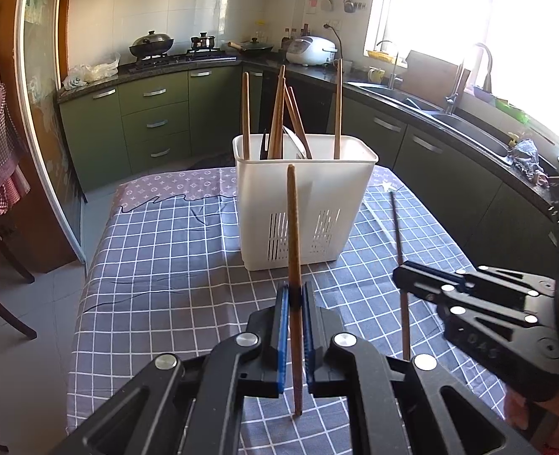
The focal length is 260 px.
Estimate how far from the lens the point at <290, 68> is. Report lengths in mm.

1265

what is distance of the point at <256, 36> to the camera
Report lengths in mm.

1809

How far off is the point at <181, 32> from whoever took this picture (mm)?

1510

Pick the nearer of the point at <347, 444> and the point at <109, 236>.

point at <347, 444>

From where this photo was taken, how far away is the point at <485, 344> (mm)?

84

